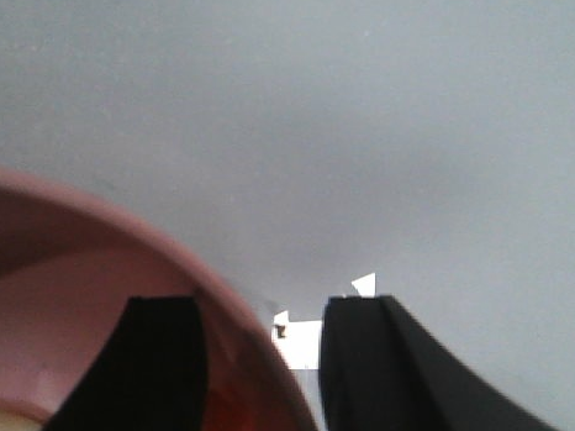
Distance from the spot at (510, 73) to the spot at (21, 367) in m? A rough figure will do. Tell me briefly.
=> 0.14 m
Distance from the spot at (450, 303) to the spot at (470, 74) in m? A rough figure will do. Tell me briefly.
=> 0.06 m
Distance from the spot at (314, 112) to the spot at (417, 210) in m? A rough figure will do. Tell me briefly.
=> 0.04 m
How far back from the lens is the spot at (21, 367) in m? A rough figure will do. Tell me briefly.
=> Roughly 0.15 m from the viewpoint.
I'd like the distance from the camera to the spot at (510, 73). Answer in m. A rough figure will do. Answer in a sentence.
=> That's 0.15 m.
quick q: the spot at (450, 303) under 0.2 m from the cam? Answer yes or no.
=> yes
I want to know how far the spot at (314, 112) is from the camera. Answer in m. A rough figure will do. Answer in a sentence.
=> It's roughly 0.15 m from the lens.
